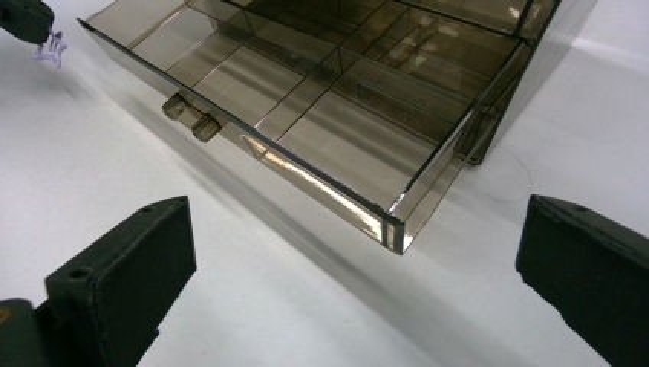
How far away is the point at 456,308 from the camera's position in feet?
0.45

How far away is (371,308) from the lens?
0.465ft

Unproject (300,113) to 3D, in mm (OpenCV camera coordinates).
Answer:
(-15, -44, 213)

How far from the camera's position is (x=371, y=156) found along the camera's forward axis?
188 millimetres

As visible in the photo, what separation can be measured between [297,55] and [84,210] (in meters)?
0.16

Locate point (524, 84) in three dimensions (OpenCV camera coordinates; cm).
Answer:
(8.7, -4.3, 14.4)

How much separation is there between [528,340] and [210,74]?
24.7cm

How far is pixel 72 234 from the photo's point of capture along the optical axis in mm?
178

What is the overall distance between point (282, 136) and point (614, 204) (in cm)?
17.5

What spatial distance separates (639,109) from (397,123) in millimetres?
137

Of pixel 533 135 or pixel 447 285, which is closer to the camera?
pixel 447 285

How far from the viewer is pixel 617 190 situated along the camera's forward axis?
162 millimetres

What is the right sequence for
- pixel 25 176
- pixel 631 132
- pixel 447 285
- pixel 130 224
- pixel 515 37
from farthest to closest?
pixel 25 176
pixel 631 132
pixel 447 285
pixel 515 37
pixel 130 224

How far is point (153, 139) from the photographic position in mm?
213

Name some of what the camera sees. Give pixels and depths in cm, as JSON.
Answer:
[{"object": "small pale star", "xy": [52, 52], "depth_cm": 22.9}]

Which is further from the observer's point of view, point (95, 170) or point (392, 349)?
point (95, 170)

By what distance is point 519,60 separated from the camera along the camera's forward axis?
0.411 ft

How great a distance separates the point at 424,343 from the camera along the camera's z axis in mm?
132
